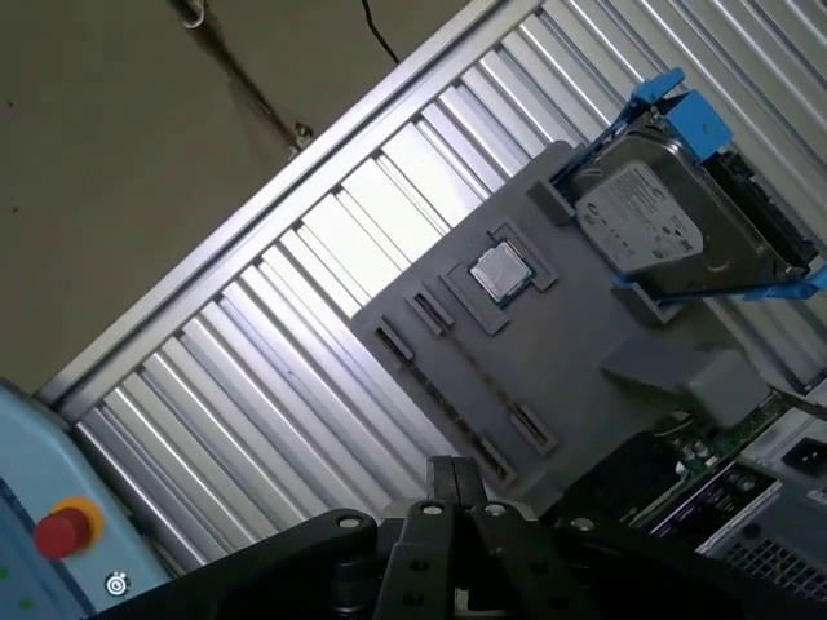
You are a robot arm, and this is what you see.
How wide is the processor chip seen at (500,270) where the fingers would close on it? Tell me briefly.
3 centimeters or so.
